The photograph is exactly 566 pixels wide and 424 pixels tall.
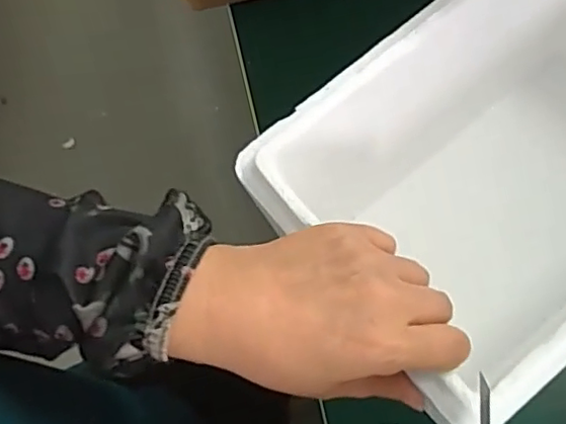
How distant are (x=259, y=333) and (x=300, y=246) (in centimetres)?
4.4

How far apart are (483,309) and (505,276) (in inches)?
1.15

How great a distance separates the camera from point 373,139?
377 mm

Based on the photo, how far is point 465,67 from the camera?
0.383 meters

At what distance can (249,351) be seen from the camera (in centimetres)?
25.1

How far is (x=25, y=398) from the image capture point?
296mm

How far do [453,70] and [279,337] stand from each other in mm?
218

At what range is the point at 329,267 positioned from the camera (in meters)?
0.261

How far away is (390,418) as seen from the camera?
16.32 inches

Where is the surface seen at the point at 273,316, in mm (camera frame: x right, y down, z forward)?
(-3, 43, 251)

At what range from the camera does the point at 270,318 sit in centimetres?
25.1

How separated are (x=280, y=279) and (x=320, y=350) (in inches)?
1.36

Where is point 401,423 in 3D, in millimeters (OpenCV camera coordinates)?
(84, 151, 411)

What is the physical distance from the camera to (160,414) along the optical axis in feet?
1.437

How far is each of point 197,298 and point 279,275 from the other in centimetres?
3.5

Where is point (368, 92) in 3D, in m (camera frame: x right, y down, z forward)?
(0.048, -0.064, 0.334)

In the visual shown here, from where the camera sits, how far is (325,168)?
36.8 centimetres
